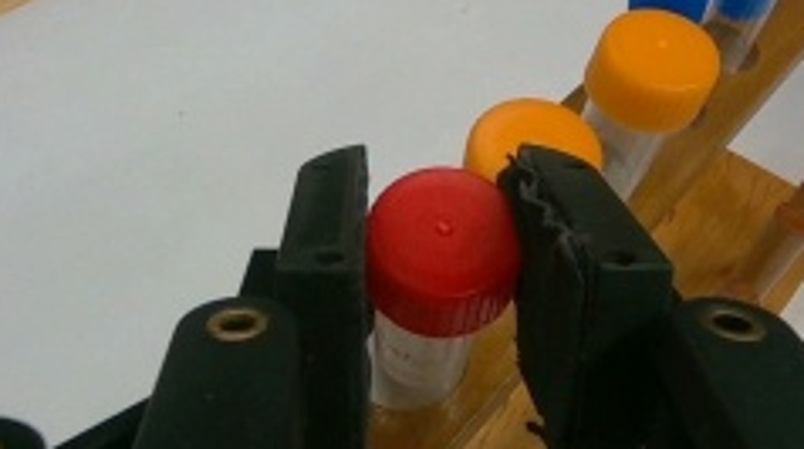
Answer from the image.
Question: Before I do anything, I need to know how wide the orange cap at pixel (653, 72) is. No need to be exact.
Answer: Somewhere near 2 cm.

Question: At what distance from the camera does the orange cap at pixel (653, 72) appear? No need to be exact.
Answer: 12 cm from the camera.

